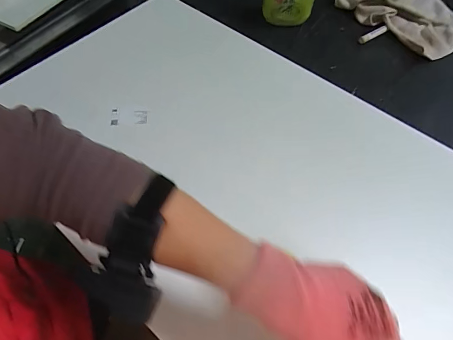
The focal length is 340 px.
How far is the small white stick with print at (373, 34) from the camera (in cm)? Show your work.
Edge pixels: (358, 42), (387, 27)
True size ~ 6.3 cm
Size in pixels = sqrt((387 - 358)**2 + (42 - 27)**2) = 33 px
Depth = focal length * true size / size in pixels = 340 * 6.3 / 33 = 64.9 cm
